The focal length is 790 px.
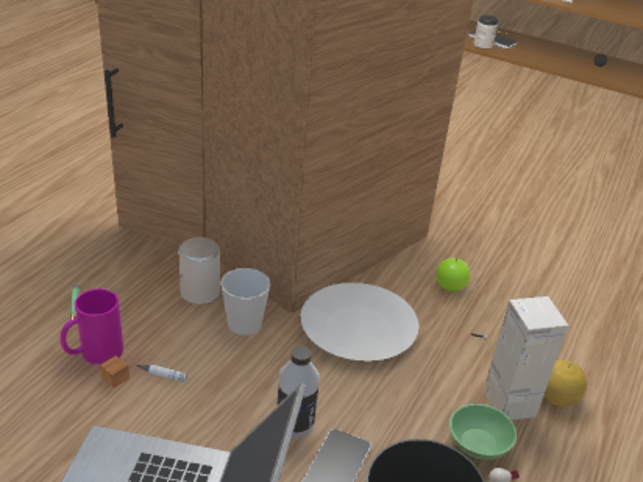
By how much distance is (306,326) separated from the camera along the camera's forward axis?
1.434 meters

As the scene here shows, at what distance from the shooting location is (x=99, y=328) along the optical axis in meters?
1.300

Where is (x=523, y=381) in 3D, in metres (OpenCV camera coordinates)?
(0.328, 0.227, 1.256)

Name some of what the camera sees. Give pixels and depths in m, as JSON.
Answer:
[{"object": "mug", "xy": [95, 328], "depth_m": 1.299}, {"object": "cup", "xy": [245, 309], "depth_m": 1.389}, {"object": "box", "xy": [525, 356], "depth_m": 1.220}]

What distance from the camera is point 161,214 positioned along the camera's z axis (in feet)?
5.303

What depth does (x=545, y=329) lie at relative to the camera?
3.920ft

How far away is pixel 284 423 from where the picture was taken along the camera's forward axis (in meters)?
1.039

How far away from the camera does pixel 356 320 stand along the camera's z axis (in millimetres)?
1486

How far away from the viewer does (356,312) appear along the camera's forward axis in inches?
59.26

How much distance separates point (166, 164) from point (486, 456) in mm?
812

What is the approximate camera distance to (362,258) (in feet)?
5.215

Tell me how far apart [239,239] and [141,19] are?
43.0 cm

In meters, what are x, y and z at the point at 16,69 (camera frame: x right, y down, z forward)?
(-0.857, -0.481, 2.268)
